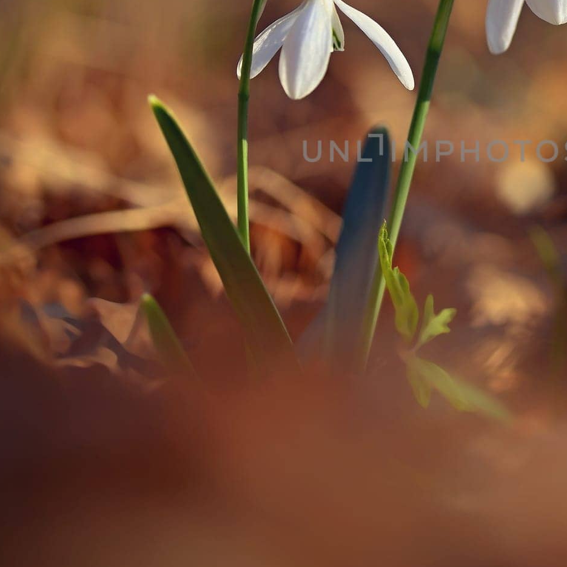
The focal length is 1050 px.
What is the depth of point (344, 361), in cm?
18.4
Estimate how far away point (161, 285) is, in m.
0.234
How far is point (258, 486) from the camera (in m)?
0.144
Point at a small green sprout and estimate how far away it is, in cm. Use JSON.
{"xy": [430, 332], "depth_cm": 17.4}
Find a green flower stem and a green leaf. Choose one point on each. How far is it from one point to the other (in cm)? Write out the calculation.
Green flower stem: at (433, 52), depth ≈ 18.2 cm
Green leaf: at (227, 248), depth ≈ 17.4 cm
Gap across the image ≈ 4.8 cm
Depth gap = 18.2 − 17.4 = 0.8 cm
Distance = √(gap across the image² + depth gap²) = √(4.8² + 0.8²) = 4.9 cm
